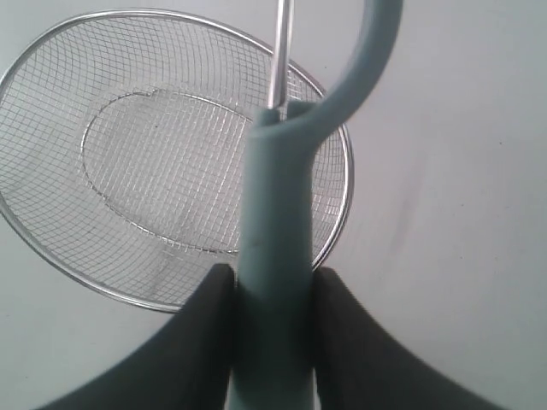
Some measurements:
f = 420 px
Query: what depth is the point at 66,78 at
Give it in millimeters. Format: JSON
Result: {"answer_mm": 393}
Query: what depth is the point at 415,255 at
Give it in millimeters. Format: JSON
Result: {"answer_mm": 320}
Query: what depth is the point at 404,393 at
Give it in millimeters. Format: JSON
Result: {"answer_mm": 63}
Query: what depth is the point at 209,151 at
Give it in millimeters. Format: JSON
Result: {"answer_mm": 373}
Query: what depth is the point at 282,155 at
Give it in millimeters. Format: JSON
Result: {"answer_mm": 103}
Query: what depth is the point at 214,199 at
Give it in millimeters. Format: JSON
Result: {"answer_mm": 363}
